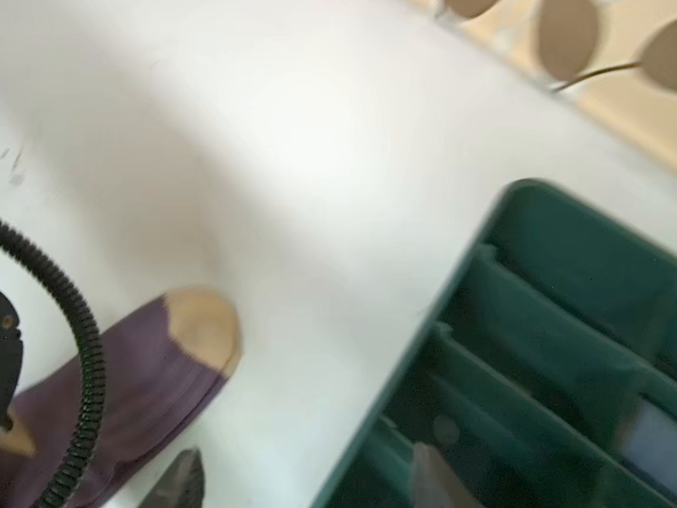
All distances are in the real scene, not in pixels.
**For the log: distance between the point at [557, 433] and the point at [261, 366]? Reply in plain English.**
Between the point at [557, 433] and the point at [261, 366], the distance is 18.8 centimeters.

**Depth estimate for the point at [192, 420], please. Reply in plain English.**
The photo places the point at [192, 420] at a depth of 27.3 centimeters.

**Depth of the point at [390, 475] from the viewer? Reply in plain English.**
The distance between the camera and the point at [390, 475] comes out to 27.2 centimeters.

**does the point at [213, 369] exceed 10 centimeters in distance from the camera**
Yep

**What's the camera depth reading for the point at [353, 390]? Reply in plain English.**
The depth at the point at [353, 390] is 29.3 centimeters.

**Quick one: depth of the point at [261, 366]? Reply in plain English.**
The point at [261, 366] appears at a camera distance of 29.3 centimeters.

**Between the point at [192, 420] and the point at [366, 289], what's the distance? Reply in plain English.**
The real-world distance between the point at [192, 420] and the point at [366, 289] is approximately 15.7 centimeters.

